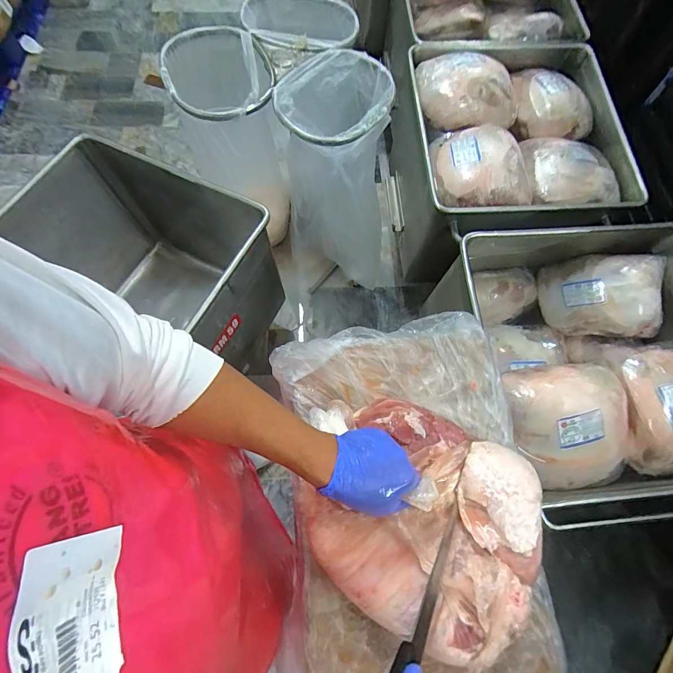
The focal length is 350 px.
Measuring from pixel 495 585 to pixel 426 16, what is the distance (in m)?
1.57

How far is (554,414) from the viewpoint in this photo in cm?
79.3

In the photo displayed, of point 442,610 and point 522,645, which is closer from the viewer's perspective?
point 442,610

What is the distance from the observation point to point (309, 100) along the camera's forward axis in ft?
3.20

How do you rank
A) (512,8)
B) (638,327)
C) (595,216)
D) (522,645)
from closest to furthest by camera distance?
1. (522,645)
2. (638,327)
3. (595,216)
4. (512,8)

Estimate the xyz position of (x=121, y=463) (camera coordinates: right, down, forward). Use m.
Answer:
(-0.139, 0.082, 0.227)

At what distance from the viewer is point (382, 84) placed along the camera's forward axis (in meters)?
0.98

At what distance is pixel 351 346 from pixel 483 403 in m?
0.28

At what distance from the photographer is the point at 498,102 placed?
3.342 feet

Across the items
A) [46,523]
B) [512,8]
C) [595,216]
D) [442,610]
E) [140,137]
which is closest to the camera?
[46,523]

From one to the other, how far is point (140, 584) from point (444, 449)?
1.291 feet

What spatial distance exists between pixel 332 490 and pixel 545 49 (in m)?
1.46

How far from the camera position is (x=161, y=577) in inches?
8.84

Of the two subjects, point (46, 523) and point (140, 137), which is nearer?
point (46, 523)

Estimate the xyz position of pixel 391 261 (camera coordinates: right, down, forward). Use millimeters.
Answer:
(253, -346, 1617)

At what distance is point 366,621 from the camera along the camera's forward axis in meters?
0.56

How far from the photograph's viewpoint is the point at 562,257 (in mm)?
1020

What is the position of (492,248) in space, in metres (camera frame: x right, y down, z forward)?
(0.418, -0.238, 0.947)

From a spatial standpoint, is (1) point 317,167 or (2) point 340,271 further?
(2) point 340,271

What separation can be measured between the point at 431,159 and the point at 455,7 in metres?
0.60

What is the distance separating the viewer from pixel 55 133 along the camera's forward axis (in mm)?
1934

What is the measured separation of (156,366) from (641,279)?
45.07 inches

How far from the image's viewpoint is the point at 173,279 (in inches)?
58.66
